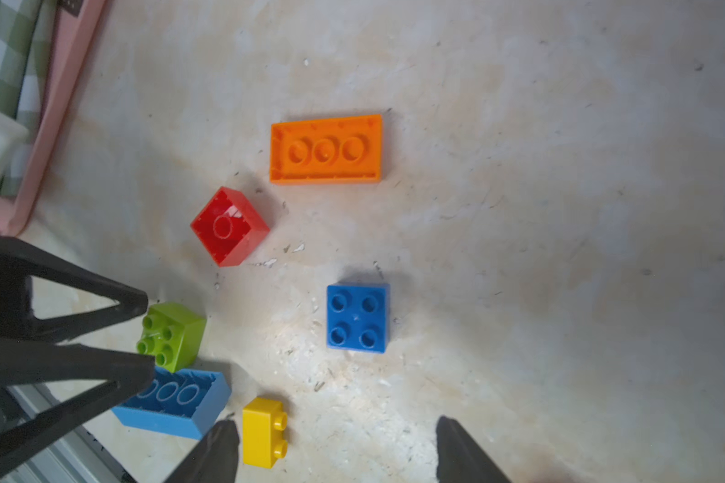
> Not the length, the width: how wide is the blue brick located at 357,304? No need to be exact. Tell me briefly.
Just about 3 cm.
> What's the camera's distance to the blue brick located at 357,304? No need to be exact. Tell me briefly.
Estimated at 16 cm.
